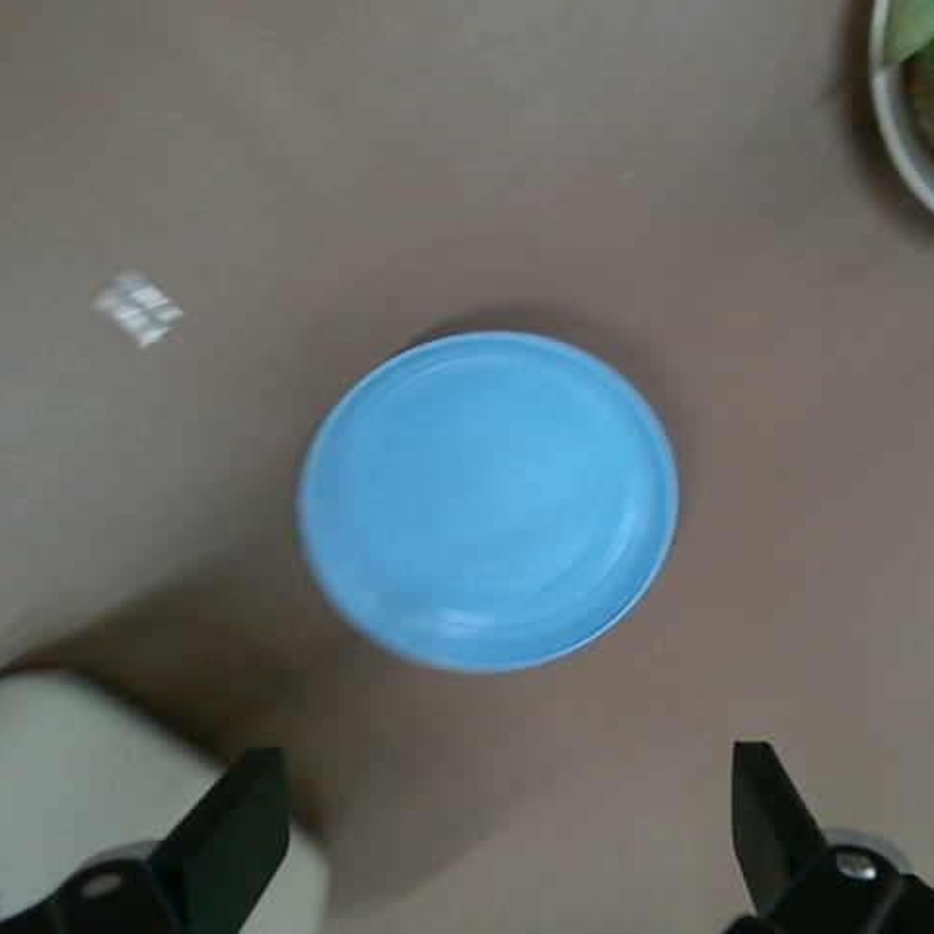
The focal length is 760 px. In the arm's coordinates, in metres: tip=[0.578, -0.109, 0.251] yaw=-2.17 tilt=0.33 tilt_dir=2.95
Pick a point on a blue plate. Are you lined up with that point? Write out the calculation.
Blue plate: at (489, 497)
Going straight down, the gripper lands at: (476, 410)
Error right in the picture ≈ 0.005 m
Error up in the picture ≈ -0.051 m
Picture right, in the arm's axes = (cos(yaw), sin(yaw)) = (cos(-2.17), sin(-2.17)) = (-0.564, -0.826)
Picture up, in the arm's axes = (-sin(yaw), cos(yaw)) = (0.826, -0.564)
Move = error right * picture right + error up * picture up = 0.005 * (-0.564, -0.826) + (-0.051) * (0.826, -0.564) = (-0.045, 0.025) m
New position = tip + move = (0.578, -0.109) + (-0.045, 0.025) = (0.533, -0.084) m
Distance to move = sqrt((-0.045)^2 + 0.025^2) = 0.051 m
Lined up (within 0.02 m)? 0.051 >= 0.02, so no
